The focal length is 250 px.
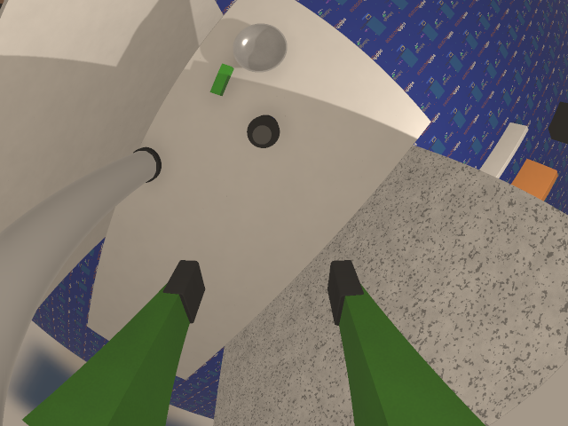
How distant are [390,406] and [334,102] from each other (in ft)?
1.86

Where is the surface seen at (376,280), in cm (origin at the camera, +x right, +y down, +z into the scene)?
(27.8, 20.4, 68.1)

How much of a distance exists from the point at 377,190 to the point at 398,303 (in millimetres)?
518

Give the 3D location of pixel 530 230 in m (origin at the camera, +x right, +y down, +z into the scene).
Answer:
(0.514, 0.036, 0.325)

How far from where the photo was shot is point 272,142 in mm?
419

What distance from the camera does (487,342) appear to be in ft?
0.99

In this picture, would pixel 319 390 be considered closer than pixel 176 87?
No

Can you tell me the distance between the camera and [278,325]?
1.00 meters

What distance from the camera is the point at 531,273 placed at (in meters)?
0.29

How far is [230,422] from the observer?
77.5cm

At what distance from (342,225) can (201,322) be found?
1.943 ft

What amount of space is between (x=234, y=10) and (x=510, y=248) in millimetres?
799

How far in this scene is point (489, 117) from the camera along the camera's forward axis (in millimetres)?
1360

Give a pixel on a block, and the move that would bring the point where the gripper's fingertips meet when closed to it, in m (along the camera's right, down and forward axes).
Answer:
[222, 79], offset (-0.122, -0.317, 0.340)

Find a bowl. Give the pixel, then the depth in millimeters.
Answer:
[259,48], 456 millimeters

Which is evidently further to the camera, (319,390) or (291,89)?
(319,390)

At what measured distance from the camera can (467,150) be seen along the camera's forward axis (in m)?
1.47

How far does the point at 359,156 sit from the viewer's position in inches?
22.49

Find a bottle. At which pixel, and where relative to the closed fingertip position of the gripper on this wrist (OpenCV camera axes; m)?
[263,131], offset (-0.023, -0.159, 0.251)

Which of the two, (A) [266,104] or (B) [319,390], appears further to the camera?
(B) [319,390]
